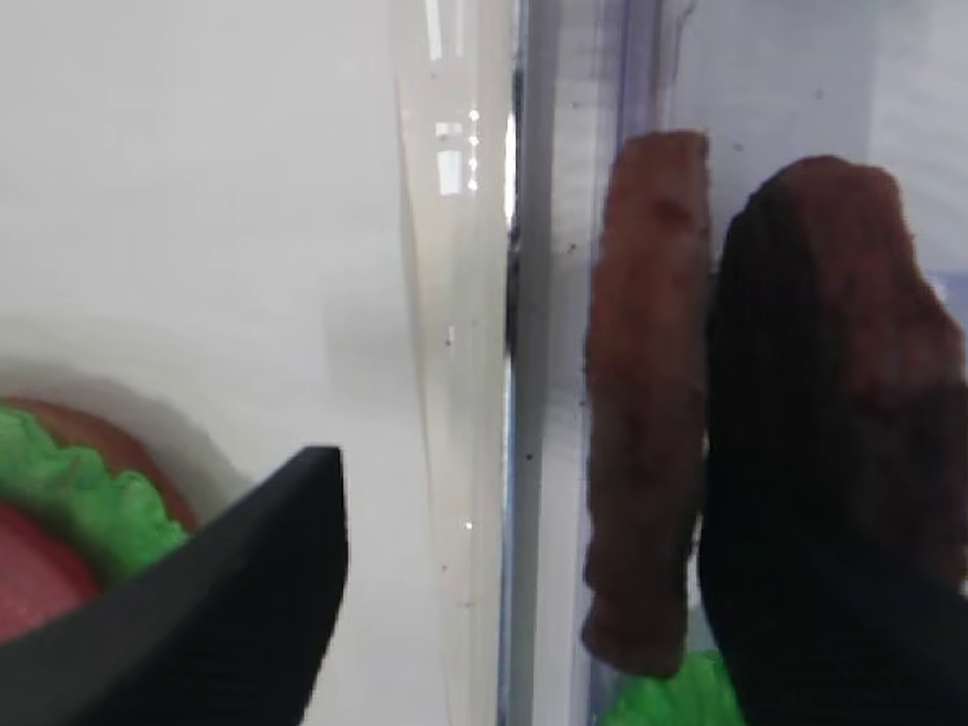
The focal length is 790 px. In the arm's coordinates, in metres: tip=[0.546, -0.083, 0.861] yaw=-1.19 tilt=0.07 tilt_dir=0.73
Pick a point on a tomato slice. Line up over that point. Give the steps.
Tomato slice: at (44, 580)
Where the gripper would land: (528, 340)
Gap right in the picture ≈ -0.104 m
Gap up in the picture ≈ -0.045 m
Picture right, in the arm's axes = (cos(yaw), sin(yaw)) = (cos(-1.19), sin(-1.19)) = (0.372, -0.928)
Picture up, in the arm's axes = (-sin(yaw), cos(yaw)) = (0.928, 0.372)
Move = gap right · picture right + gap up · picture up = -0.104 · (0.372, -0.928) + (-0.045) · (0.928, 0.372) = (-0.080, 0.080) m
Target = tip + move = (0.546, -0.083) + (-0.080, 0.080) = (0.466, -0.003) m
Distance to move = √((-0.080)² + 0.080²) = 0.113 m
Lined up before the move (within 0.02 m)? 0.113 ≥ 0.02, so no
